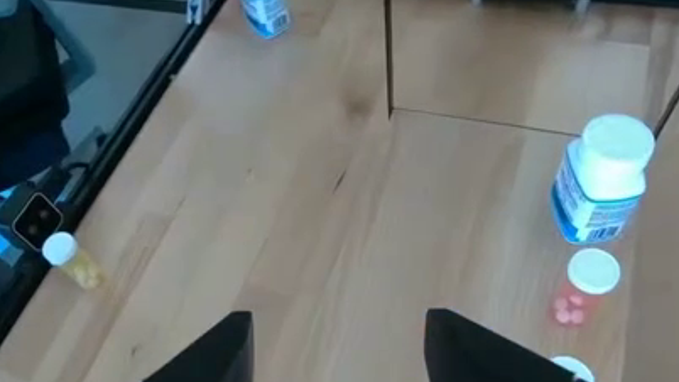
> How far is the small pink bottle beyond where the jaws currently end, along the gripper axis? Give it in metres. A rough figure will do. Digits only.
0.19
> Estimate the left/right move needed to align the gripper with the small pink bottle. Give it in metres. A rough figure will do. Digits only. Positive means right.
+0.16
